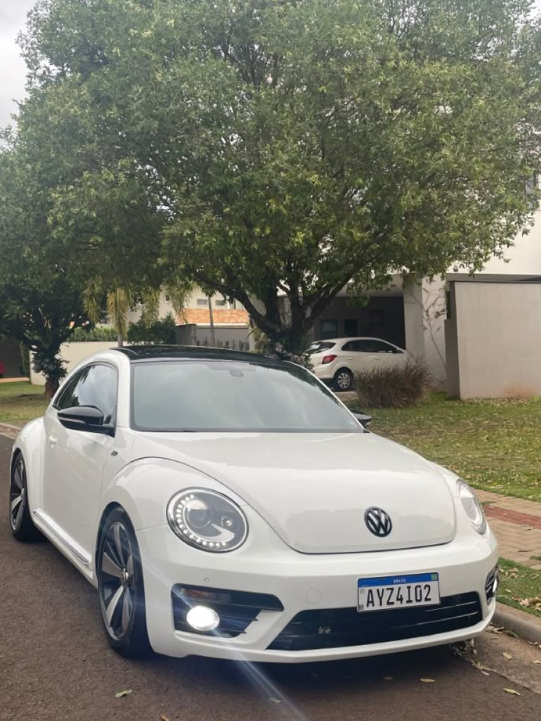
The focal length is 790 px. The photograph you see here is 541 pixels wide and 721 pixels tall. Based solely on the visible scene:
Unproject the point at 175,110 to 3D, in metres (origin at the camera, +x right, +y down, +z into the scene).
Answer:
(-1.35, -3.56, 11.32)

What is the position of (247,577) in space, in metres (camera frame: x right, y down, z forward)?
(-0.10, 0.93, 3.38)

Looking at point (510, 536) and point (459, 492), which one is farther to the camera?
point (510, 536)

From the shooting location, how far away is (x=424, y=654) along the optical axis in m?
4.03

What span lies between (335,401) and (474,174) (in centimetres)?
727

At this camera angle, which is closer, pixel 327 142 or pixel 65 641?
pixel 65 641

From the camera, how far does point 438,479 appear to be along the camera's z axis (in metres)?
4.13

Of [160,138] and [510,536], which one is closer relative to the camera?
[510,536]

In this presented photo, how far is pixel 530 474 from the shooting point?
899 cm

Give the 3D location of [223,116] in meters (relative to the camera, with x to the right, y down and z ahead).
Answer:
(-0.70, -3.61, 11.74)

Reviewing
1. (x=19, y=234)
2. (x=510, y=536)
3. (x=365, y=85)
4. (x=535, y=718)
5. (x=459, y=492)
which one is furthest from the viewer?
(x=19, y=234)

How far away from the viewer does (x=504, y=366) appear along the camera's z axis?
62.0 feet

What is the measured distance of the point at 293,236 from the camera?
11458mm

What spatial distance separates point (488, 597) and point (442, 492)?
0.56 metres

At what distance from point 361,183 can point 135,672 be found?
29.8 ft

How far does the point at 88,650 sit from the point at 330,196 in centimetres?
889

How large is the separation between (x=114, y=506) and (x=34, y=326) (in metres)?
24.5

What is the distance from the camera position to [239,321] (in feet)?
161

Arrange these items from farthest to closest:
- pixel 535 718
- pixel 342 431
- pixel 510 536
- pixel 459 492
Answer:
pixel 510 536, pixel 342 431, pixel 459 492, pixel 535 718

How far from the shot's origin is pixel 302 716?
11.0ft

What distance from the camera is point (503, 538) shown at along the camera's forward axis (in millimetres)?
6205

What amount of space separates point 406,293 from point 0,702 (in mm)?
19592

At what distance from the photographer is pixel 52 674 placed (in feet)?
12.4
